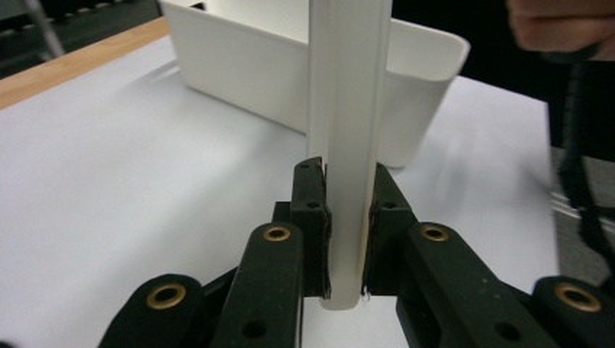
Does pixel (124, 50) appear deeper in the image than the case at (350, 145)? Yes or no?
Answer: yes
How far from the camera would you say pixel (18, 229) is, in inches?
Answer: Depth: 8.5 inches.
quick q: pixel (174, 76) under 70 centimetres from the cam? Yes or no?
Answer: yes
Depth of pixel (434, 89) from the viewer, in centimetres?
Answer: About 22.1 centimetres from the camera.
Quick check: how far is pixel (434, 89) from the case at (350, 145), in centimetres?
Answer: I'd say 17.8 centimetres.
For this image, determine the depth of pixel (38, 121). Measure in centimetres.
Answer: Estimated at 29.7 centimetres.
